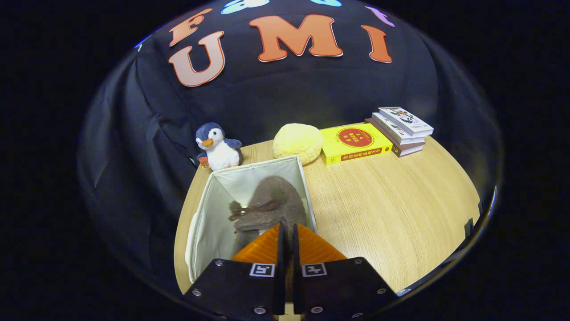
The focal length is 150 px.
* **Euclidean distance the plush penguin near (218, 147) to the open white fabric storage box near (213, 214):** 28.2 cm
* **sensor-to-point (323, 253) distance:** 8.6 cm
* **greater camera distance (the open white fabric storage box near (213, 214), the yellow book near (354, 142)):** the yellow book
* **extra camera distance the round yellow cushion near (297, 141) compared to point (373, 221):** 12.9 cm
